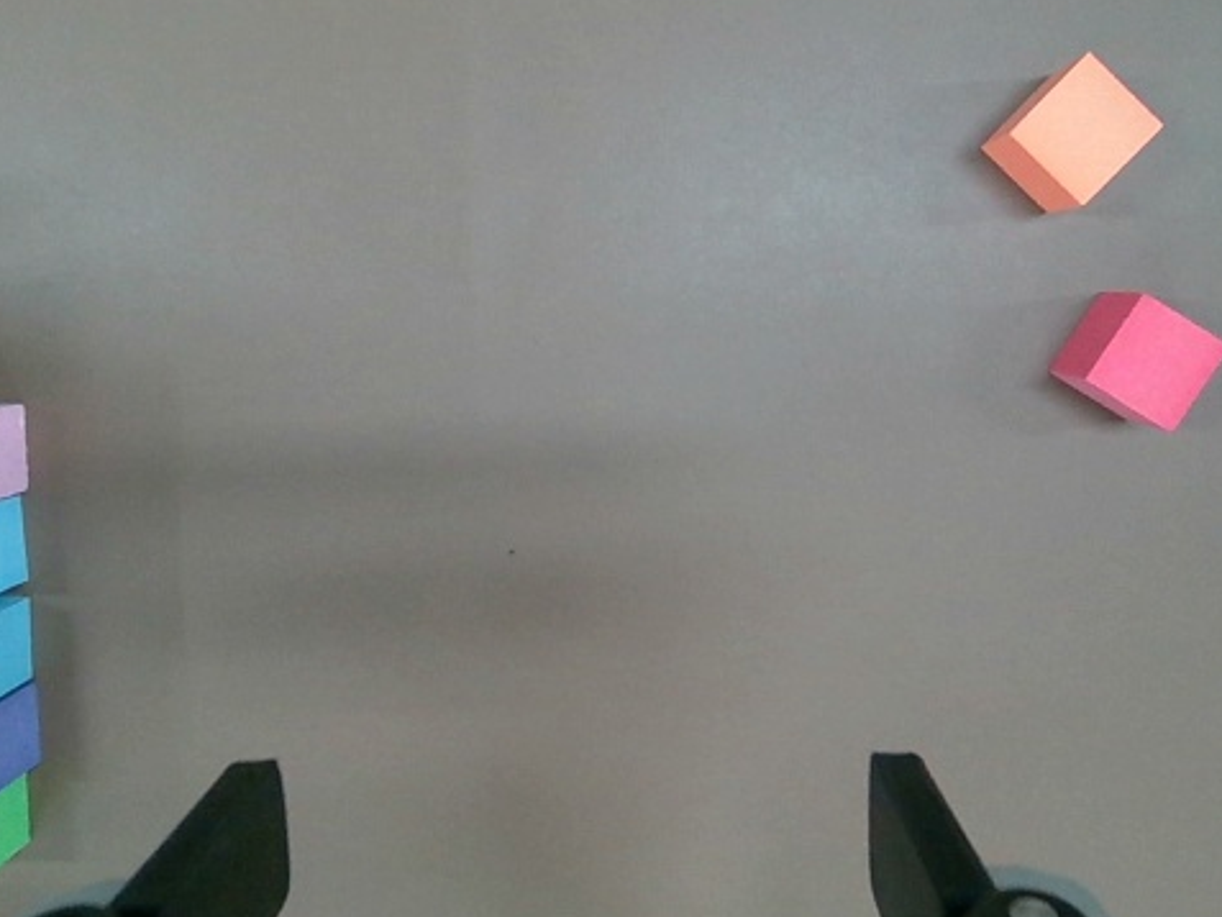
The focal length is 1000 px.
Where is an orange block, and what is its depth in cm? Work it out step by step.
Location: (1079, 129)
Edge pixels: (1031, 95), (1111, 175)
Apparent size = √((1111 − 1031)² + (175 − 95)²) = 113 px
Real size ≈ 6.3 cm
Depth = focal length × real size / apparent size = 1000 × 6.3 / 113 = 55.8 cm
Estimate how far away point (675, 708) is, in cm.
66.4
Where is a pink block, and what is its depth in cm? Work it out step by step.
Location: (1136, 357)
Edge pixels: (1081, 322), (1197, 394)
Apparent size = √((1197 − 1081)² + (394 − 322)²) = 137 px
Real size ≈ 7.6 cm
Depth = focal length × real size / apparent size = 1000 × 7.6 / 137 = 55.5 cm
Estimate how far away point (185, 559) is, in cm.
66.7
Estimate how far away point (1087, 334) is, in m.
0.60
